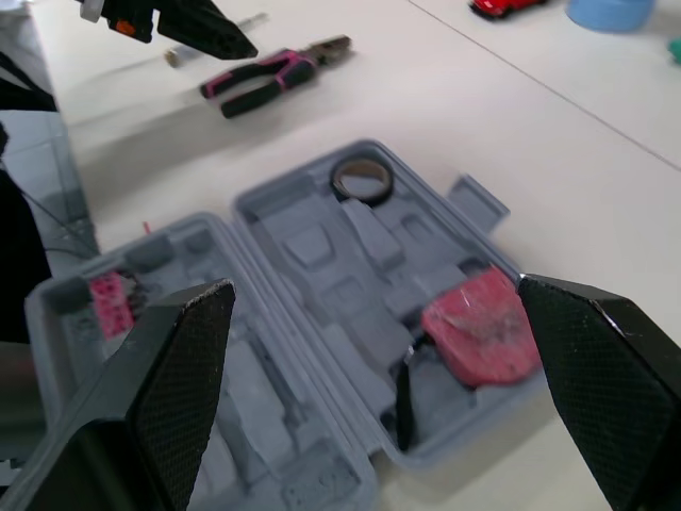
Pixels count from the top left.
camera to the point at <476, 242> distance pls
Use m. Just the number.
0.254
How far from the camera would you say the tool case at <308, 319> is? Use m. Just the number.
0.227
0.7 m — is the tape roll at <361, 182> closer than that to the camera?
yes
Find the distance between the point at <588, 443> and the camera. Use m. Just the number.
0.075
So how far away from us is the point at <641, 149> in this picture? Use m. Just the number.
0.318
